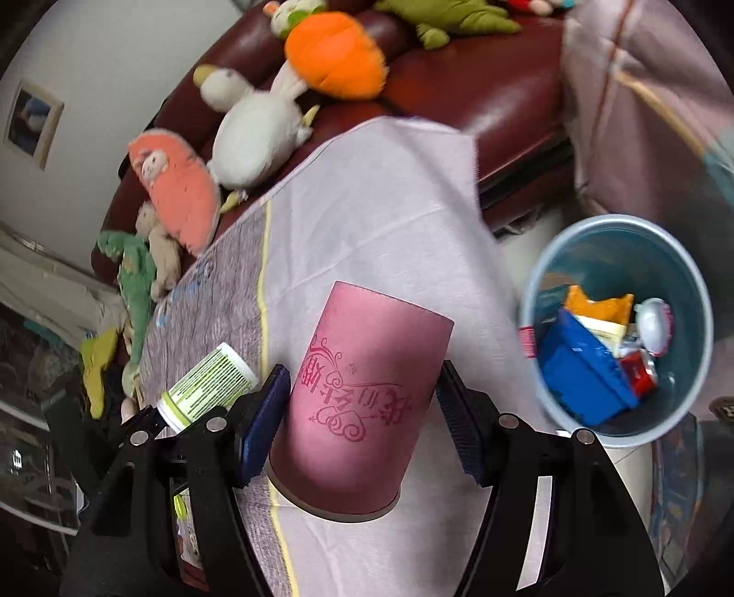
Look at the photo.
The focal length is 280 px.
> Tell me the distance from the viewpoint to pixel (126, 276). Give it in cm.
86.6 cm
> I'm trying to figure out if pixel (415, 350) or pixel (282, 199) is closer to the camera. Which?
Pixel (415, 350)
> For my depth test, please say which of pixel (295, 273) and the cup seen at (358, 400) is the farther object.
Pixel (295, 273)
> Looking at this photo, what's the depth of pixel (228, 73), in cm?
59.3 cm
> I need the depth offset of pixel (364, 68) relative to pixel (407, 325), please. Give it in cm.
46.8 cm
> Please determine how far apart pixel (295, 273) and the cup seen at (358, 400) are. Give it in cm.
28.8 cm
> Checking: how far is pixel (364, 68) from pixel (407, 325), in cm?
76.1 cm
